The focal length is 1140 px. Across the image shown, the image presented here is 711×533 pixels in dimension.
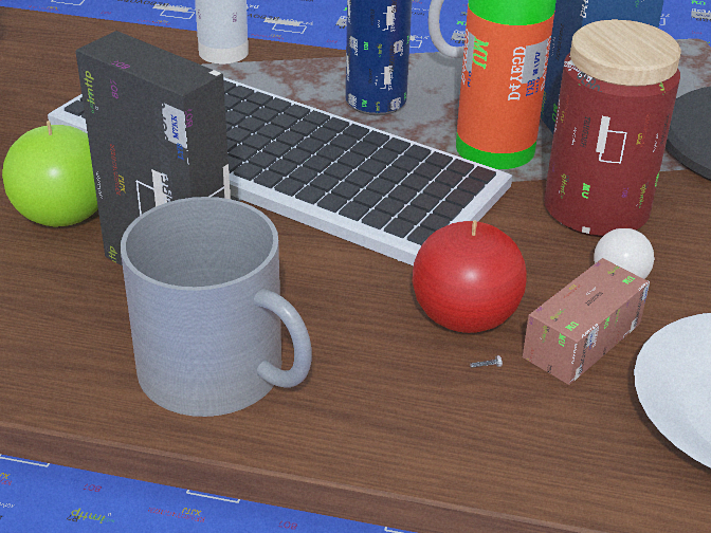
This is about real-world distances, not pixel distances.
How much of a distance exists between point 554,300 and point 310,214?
0.669ft

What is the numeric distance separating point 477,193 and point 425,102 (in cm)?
16.5

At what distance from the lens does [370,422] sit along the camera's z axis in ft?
2.245

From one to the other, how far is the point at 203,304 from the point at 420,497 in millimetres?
163

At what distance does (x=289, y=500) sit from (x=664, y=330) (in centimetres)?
26.2

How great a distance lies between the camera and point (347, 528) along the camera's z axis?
5.879 ft

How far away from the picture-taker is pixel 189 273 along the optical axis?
0.727 meters

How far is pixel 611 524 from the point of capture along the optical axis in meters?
0.626

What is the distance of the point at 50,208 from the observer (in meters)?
0.798

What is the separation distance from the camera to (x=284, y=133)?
911 mm

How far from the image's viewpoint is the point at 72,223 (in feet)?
2.694

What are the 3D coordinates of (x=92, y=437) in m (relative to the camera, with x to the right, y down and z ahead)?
(-0.154, 0.100, 0.671)

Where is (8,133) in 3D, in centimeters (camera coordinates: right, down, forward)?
(-28.2, -10.8, 93.4)

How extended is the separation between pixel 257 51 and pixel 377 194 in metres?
0.278

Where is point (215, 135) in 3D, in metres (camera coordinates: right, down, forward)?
(-0.086, -0.081, 0.704)

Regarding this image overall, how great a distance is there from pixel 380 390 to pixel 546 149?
318 millimetres

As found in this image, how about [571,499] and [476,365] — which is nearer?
[571,499]

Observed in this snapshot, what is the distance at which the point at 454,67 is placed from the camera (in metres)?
1.042

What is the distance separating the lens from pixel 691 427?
67.8 centimetres
